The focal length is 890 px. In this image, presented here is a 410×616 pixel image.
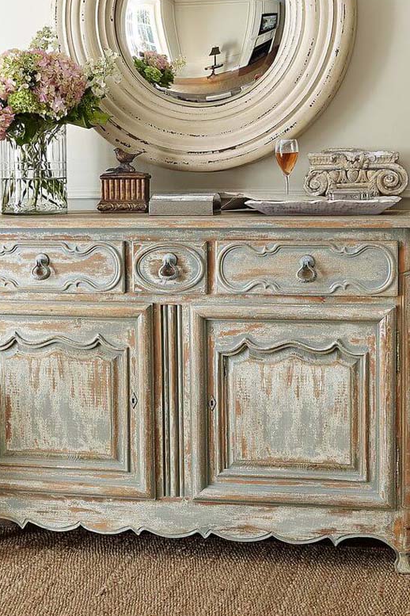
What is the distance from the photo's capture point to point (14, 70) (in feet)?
8.28

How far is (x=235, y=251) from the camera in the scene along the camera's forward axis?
2.40m

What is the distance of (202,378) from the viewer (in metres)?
2.46

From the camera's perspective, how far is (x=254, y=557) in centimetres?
258

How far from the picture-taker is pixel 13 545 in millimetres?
2671

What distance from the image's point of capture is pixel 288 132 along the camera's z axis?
111 inches

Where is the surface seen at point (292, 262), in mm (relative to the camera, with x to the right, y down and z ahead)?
(234, -121, 2382)

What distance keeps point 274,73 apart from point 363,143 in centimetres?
36

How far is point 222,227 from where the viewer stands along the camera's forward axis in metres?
2.38

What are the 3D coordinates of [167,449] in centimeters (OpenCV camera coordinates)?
(-11, 40, 251)

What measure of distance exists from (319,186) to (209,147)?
15.0 inches

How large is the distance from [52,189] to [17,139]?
181 millimetres

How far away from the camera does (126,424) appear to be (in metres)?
2.52

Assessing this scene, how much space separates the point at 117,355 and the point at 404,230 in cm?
86

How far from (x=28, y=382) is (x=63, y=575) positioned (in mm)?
550

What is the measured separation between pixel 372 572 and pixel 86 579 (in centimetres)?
79

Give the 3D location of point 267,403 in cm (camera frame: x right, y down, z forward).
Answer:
(17, 26, 245)

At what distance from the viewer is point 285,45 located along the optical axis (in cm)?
279
